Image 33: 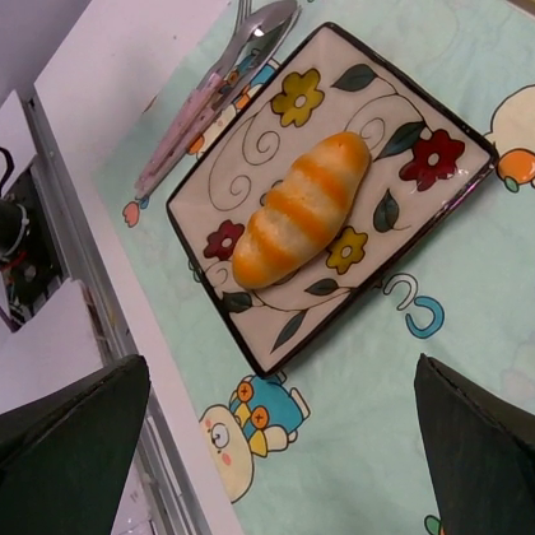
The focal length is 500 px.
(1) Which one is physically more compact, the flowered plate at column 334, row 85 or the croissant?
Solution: the croissant
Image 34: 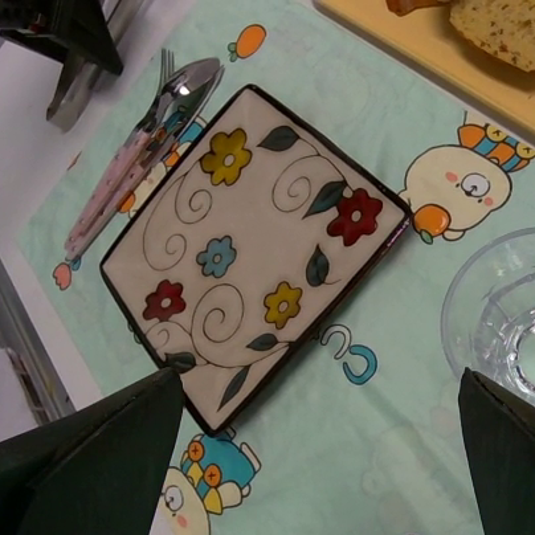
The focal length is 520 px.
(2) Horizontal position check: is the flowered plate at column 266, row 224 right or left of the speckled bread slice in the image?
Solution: left
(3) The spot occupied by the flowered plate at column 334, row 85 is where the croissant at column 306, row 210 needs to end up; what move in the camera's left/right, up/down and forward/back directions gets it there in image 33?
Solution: right: 2.2 cm, up: 10.8 cm, forward: 5.2 cm
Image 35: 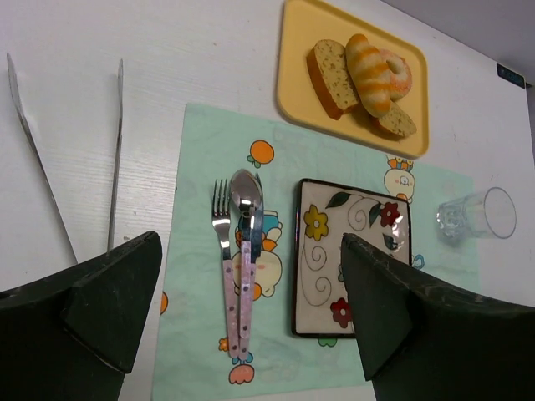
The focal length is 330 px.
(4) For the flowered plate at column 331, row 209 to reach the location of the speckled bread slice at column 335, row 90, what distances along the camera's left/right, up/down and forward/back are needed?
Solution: right: 1.1 cm, up: 18.1 cm, forward: 1.8 cm
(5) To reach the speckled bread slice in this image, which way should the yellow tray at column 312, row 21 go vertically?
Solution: down
